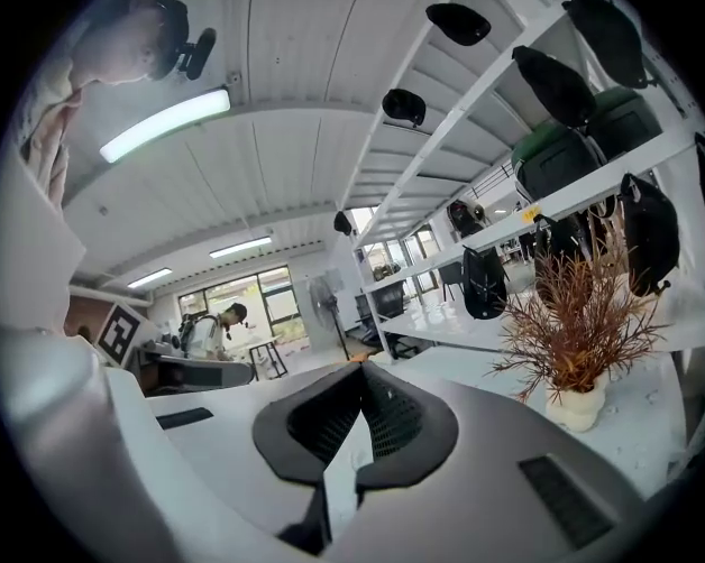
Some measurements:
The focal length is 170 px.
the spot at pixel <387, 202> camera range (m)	0.89
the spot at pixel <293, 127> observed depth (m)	1.40
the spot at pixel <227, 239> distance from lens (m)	2.95
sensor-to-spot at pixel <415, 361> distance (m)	0.58
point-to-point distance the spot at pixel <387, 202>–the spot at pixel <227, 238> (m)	3.40
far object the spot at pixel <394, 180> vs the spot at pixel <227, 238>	spot at pixel <227, 238>
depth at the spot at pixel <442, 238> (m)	5.21
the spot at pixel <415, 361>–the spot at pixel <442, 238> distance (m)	5.69
